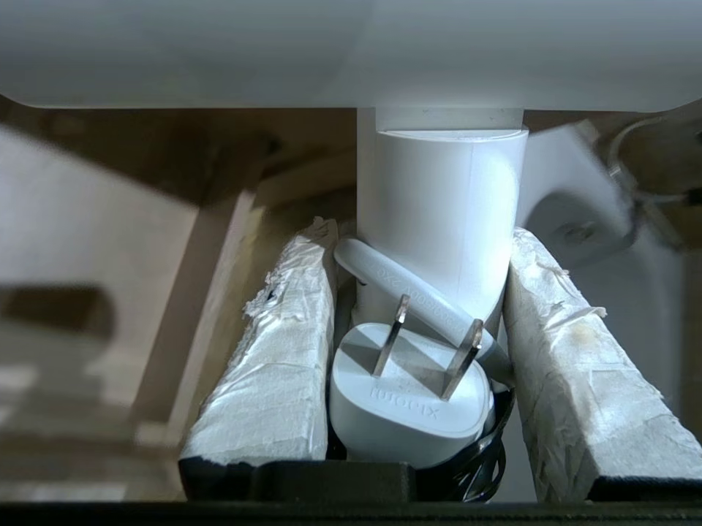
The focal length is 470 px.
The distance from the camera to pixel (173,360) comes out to 559 mm.
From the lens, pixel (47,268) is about 561 mm away.
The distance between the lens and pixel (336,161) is 542 mm.
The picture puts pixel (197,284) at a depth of 582 mm.
